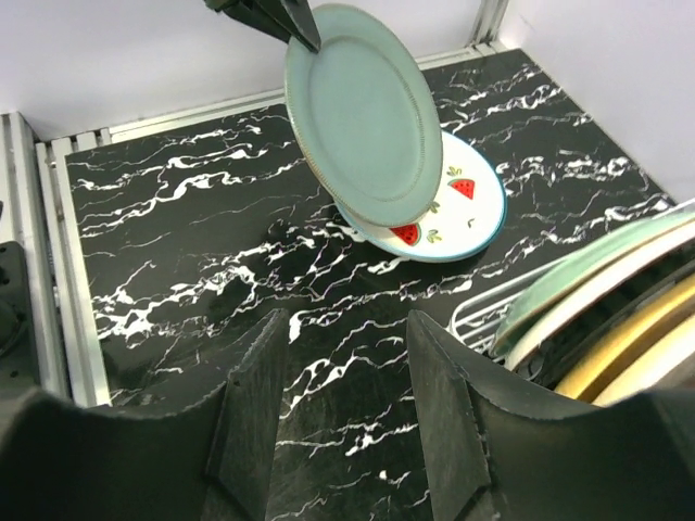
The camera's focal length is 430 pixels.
(1) Does the aluminium rail seen at x=61, y=259 fall inside a 60 cm radius around the gripper's fingertips? Answer in JSON.
Solution: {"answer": true}
(2) In this photo, which way must the pale green plate seen at x=364, y=113 travel vertically to reach the aluminium rail seen at x=61, y=259: up or down? Answer in JSON.
Solution: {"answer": "down"}
(3) The pale green plate seen at x=364, y=113 right or left of gripper? Answer in JSON.
Solution: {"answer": "right"}
